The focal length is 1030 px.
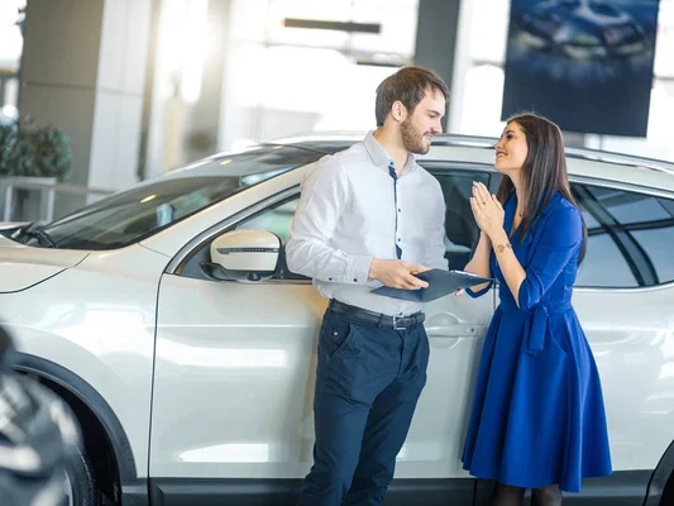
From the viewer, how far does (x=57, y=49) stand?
12056mm

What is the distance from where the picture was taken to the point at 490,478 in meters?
3.32

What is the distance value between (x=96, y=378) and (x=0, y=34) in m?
9.83

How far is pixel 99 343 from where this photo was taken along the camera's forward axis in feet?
10.0

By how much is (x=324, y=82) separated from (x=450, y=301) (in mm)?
16471

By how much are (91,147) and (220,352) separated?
9.76 meters

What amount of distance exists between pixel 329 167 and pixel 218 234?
1.42ft

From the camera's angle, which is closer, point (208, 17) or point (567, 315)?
point (567, 315)

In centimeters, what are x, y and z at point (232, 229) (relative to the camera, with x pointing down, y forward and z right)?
(-7, 326, -33)

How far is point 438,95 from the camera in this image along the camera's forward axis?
3.13 metres

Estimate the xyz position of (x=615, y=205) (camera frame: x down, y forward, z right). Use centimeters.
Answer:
(-16, 358, 97)

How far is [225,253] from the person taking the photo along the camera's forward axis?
10.1ft

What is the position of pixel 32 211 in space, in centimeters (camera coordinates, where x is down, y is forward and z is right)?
(-33, 823, -245)

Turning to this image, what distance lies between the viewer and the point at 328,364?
120 inches

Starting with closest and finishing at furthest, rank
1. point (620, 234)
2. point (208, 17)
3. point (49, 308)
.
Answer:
point (49, 308)
point (620, 234)
point (208, 17)

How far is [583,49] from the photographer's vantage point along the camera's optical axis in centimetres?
1525

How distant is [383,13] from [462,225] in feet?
53.2

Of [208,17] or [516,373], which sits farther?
[208,17]

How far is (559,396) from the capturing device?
323cm

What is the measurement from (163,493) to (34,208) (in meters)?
5.53

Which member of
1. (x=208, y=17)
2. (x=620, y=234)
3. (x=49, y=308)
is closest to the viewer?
(x=49, y=308)

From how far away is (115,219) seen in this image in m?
3.62

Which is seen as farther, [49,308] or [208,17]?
[208,17]
